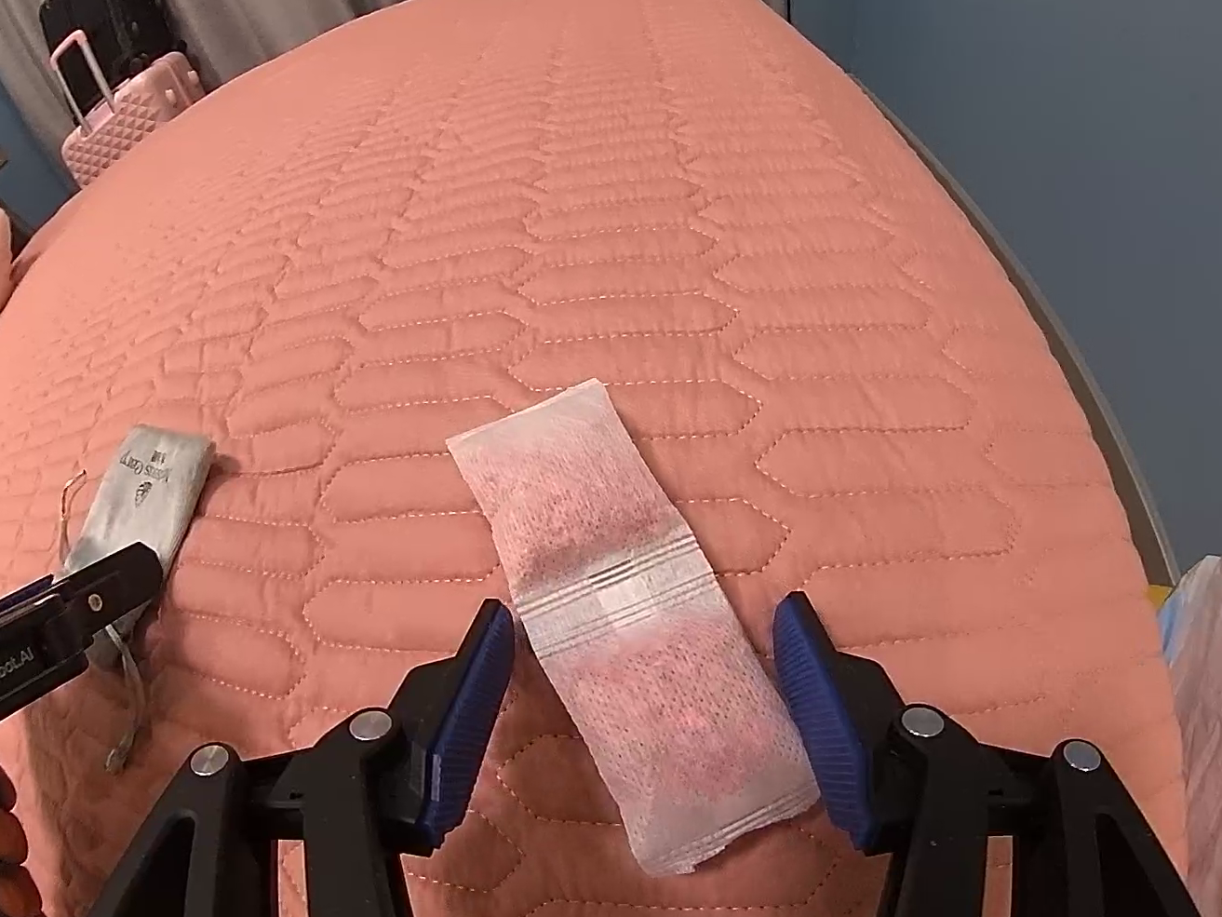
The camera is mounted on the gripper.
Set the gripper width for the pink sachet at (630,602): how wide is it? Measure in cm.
The pink sachet at (630,602): about 3.9 cm.
